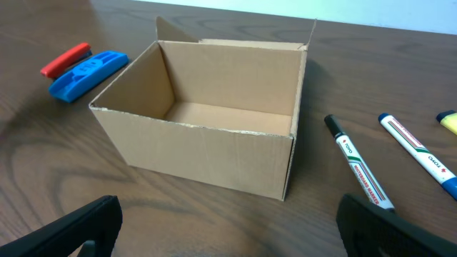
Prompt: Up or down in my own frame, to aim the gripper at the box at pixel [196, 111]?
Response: down

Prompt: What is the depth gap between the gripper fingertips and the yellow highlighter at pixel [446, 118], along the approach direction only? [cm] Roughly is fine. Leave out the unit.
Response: 19

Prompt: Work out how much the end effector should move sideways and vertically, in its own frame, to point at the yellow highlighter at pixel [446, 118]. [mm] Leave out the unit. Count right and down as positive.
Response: [+268, +35]

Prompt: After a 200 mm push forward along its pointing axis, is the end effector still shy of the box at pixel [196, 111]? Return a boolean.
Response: True

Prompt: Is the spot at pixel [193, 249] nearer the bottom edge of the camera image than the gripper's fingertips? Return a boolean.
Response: True

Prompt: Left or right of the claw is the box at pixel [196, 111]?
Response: left

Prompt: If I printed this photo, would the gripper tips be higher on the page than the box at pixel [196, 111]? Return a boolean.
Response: False

